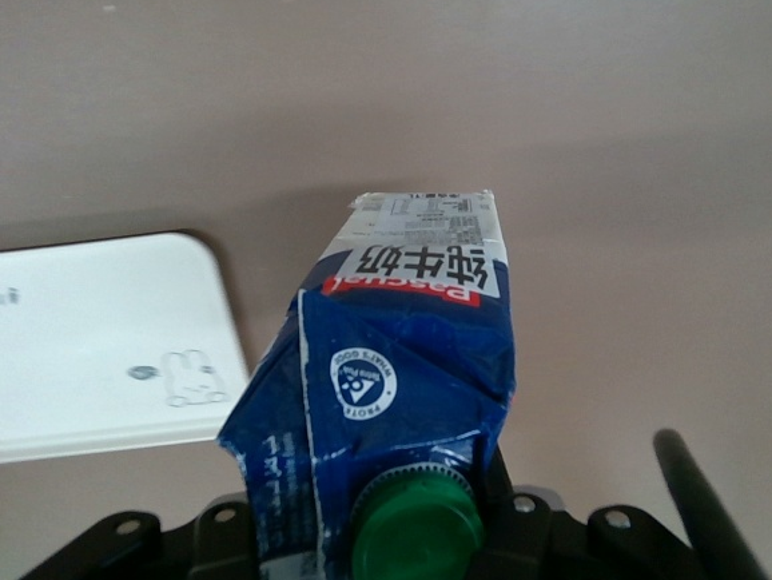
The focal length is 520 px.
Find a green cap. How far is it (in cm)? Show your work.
Position in the image: (418, 528)
Edge pixels: (354, 529), (484, 529)
Size in the image = 484 - 354 = 130 px
True size ≈ 2.8 cm
Depth = focal length · true size / size in the image = 520 · 2.8 / 130 = 11.2 cm
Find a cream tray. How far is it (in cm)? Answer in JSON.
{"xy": [80, 348], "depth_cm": 49.1}
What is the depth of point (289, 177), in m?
0.44
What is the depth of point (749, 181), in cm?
45.2
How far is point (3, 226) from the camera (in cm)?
44.7
